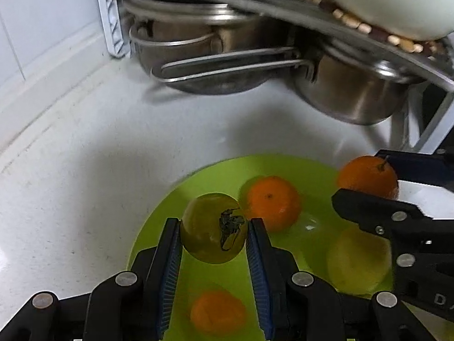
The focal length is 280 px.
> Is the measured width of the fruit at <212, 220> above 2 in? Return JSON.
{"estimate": false}
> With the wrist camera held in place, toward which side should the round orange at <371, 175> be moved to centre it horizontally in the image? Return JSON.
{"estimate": "left"}
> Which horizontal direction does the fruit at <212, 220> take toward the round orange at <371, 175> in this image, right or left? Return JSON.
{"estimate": "right"}
